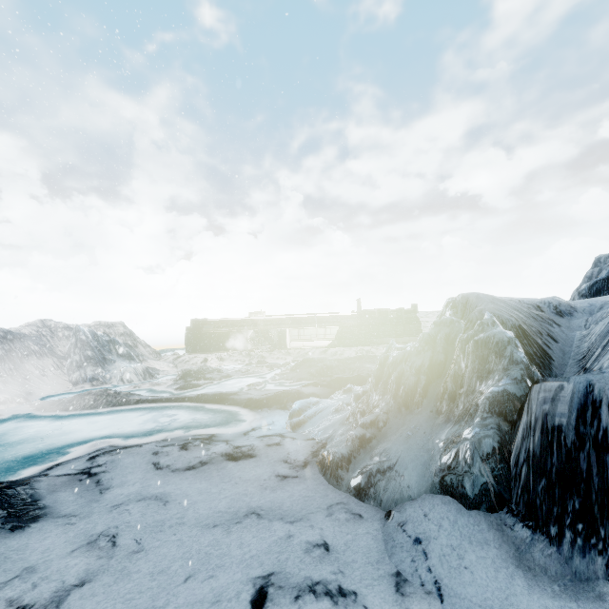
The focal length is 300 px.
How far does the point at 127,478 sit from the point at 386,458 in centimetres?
755

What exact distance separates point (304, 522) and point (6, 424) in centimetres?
1882

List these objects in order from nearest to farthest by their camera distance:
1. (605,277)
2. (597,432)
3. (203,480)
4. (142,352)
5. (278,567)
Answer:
(597,432) < (278,567) < (203,480) < (605,277) < (142,352)

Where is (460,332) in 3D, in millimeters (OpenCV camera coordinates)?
(4898, 884, 9586)

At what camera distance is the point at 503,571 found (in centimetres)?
464

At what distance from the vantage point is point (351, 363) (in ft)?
83.5

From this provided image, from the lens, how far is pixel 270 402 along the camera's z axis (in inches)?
643

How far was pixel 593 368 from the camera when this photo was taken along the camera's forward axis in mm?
6473

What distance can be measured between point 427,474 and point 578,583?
9.03 feet

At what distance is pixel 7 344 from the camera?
78.7 ft

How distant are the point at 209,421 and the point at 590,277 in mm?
43235

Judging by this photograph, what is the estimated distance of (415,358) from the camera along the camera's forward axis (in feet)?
31.5

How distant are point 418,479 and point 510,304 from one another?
7.02 metres

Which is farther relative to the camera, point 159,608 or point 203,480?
point 203,480

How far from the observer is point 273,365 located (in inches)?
1236

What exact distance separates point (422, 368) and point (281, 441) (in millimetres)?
5514

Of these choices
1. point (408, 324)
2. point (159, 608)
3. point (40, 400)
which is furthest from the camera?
point (408, 324)

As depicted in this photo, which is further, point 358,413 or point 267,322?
point 267,322

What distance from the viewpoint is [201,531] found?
6.45 meters

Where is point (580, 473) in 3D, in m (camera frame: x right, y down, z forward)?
(4.08, 2.49, 4.50)

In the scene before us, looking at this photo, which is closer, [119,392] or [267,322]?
[119,392]

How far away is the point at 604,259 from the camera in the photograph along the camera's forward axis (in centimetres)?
3612

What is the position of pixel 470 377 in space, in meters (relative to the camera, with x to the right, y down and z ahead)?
(4.05, 1.77, 7.42)
